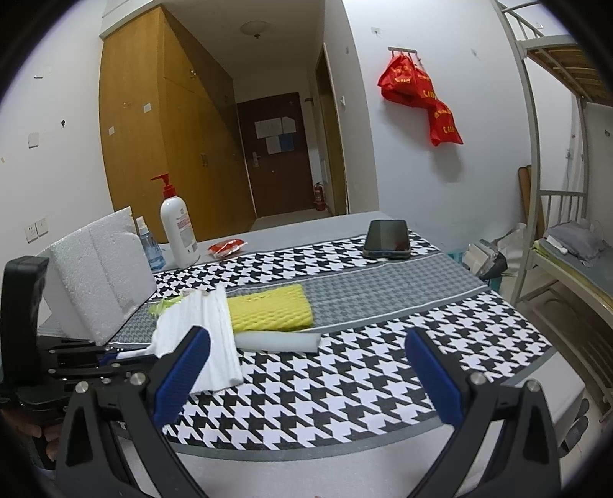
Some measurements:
<question>Looking at this photo, what's the depth of pixel (294, 212)?</question>
<answer>386 cm.</answer>
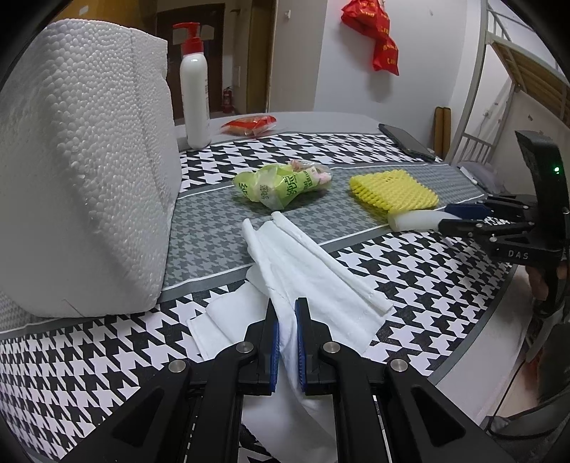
<question>Looking at this photo, what's the depth of pixel (427, 410)?</question>
<answer>4 cm.</answer>
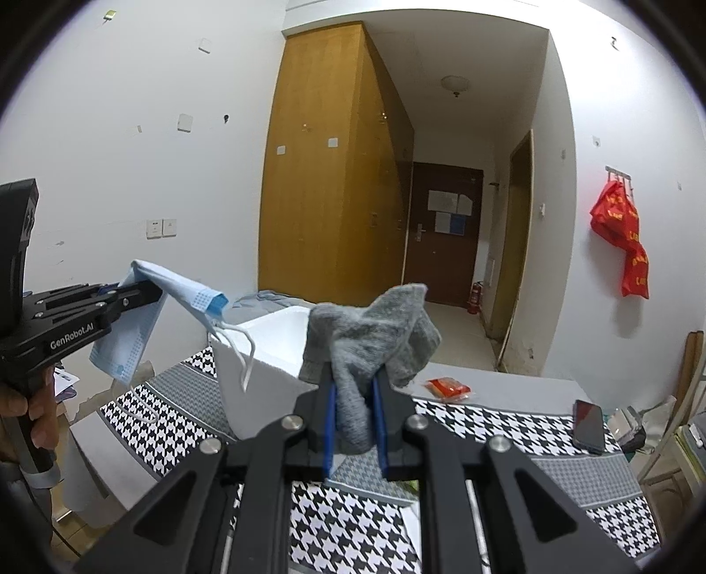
<question>Looking at this photo, what's the depth of pixel (411, 507)?</question>
<answer>25 cm.</answer>
